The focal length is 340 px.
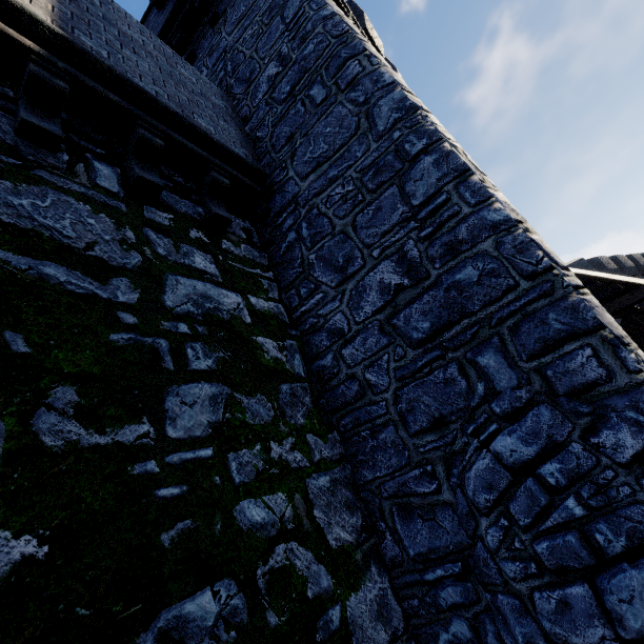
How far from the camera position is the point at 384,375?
3899 mm

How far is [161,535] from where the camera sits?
7.11 feet

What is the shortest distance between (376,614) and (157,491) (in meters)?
2.35

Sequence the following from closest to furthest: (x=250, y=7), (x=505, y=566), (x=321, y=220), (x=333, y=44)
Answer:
(x=505, y=566), (x=321, y=220), (x=333, y=44), (x=250, y=7)

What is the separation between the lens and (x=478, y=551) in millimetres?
2980

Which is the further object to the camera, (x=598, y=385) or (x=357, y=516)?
(x=357, y=516)

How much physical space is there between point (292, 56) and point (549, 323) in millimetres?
6113

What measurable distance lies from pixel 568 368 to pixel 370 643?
2.89 meters

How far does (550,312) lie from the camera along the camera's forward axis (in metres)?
3.03

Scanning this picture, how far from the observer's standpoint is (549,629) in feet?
8.07

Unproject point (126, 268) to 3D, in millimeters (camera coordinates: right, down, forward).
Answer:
(-1834, -499, 3159)

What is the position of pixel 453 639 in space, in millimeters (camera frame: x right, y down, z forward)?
(1196, 2898, 3062)

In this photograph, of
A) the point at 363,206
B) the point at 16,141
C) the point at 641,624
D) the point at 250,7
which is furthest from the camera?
the point at 250,7

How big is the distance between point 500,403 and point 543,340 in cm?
68

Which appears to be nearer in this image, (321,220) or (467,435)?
(467,435)

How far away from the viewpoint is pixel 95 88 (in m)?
3.68

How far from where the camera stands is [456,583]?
312 cm

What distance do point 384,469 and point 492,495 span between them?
44.7 inches

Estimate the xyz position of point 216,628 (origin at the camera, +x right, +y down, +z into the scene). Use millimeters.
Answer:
(-665, 1927, 2101)

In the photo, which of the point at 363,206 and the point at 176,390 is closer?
the point at 176,390

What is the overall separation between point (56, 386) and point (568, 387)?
3.89 meters

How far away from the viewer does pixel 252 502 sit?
2.77 metres

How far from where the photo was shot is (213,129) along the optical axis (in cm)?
528
